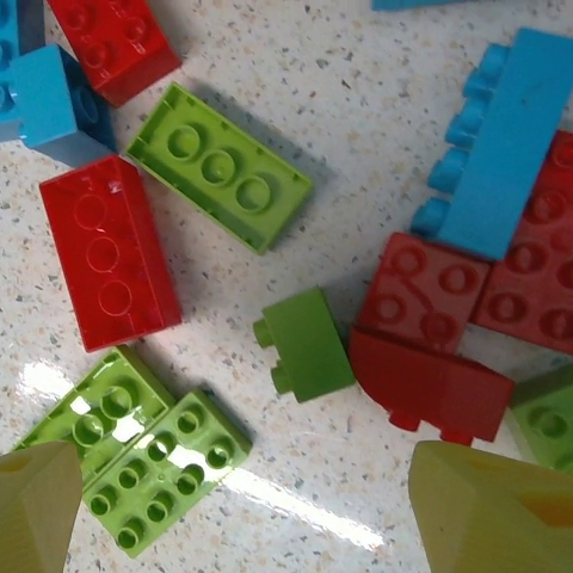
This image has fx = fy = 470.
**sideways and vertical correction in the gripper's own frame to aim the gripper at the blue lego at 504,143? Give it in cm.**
The gripper should go 7 centimeters right and 5 centimeters up.

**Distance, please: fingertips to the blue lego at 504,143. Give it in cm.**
11 centimeters from the fingertips.

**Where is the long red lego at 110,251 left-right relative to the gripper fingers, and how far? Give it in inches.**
Maybe 2 inches left.

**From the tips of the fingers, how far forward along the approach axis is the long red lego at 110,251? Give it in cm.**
Approximately 9 centimeters.

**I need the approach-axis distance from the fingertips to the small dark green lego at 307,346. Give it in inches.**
2 inches forward.

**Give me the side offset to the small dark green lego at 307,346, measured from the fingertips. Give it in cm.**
2 centimeters right, approximately.

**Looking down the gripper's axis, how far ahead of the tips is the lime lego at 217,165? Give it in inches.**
4 inches from the fingertips.

